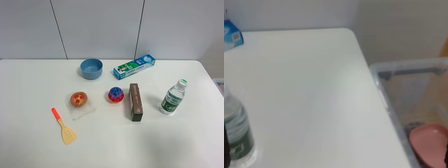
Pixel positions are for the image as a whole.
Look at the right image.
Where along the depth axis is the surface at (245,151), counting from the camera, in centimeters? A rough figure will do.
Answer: 43 cm
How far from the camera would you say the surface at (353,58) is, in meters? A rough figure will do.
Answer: 0.65 m
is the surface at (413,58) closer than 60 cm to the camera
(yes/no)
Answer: No
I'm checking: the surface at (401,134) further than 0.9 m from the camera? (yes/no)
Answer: No
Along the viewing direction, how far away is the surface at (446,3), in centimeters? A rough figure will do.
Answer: 74 cm
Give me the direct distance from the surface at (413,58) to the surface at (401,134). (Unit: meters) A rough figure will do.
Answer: 0.45 m
